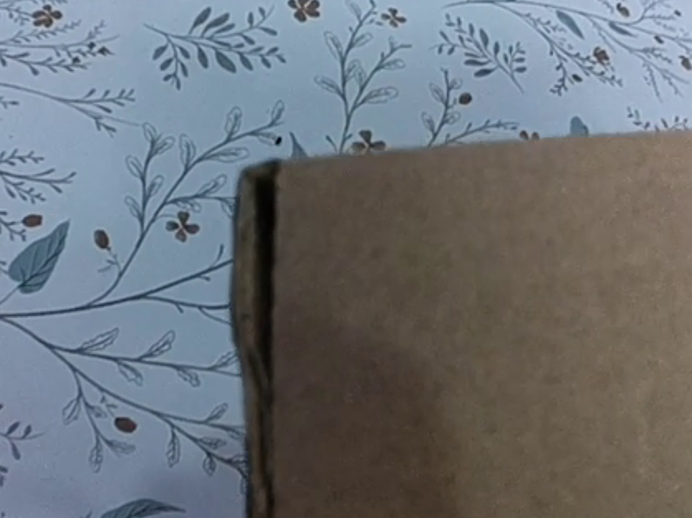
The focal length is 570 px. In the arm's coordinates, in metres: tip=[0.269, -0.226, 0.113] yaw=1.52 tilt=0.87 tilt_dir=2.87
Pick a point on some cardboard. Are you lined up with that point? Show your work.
Cardboard: pixel (593, 363)
Going straight down, the gripper lands at: (286, 442)
Error right in the image ≈ 0.008 m
Error up in the image ≈ 0.015 m
Image right, in the arm's axes = (cos(yaw), sin(yaw)) = (cos(1.52), sin(1.52)) = (0.051, 0.999)
Image up, in the arm's axes = (-sin(yaw), cos(yaw)) = (-0.999, 0.051)
Move = error right * image right + error up * image up = 0.008 * (0.051, 0.999) + 0.015 * (-0.999, 0.051) = (-0.015, 0.009) m
New position = tip + move = (0.269, -0.226) + (-0.015, 0.009) = (0.254, -0.217) m
Length of the move = sqrt((-0.015)^2 + 0.009^2) = 0.017 m
Lined up (within 0.02 m)? 0.017 < 0.02, so yes
